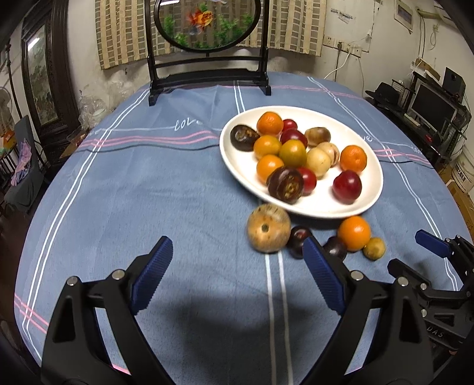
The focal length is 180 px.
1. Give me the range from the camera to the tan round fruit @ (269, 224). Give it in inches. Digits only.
6.4
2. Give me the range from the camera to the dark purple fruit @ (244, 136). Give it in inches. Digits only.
10.1
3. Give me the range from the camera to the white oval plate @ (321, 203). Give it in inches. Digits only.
8.2
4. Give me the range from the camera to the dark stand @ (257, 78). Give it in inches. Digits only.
19.7
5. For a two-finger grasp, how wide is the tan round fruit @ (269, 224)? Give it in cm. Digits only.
4.2
